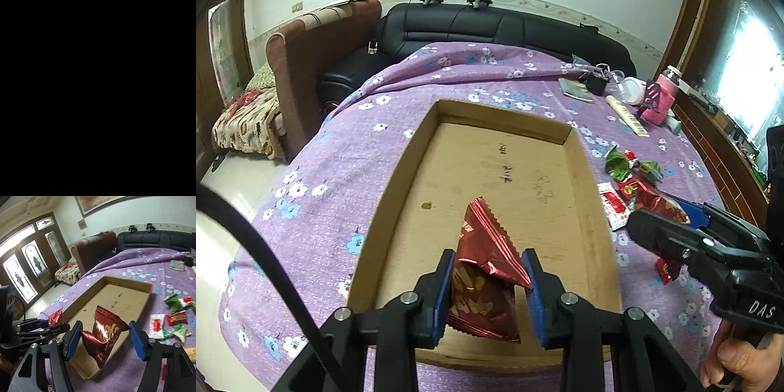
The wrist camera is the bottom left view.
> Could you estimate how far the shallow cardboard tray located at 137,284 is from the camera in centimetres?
Roughly 28.2 cm
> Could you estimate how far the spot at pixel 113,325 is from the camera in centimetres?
Roughly 9.6 cm
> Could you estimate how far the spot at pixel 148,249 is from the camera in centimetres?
Roughly 49.0 cm
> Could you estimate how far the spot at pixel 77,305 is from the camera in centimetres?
Roughly 31.6 cm
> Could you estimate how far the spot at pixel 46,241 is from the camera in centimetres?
Roughly 237.5 cm
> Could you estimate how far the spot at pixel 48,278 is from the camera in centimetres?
Roughly 280.3 cm
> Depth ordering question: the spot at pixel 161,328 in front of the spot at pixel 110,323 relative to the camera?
No
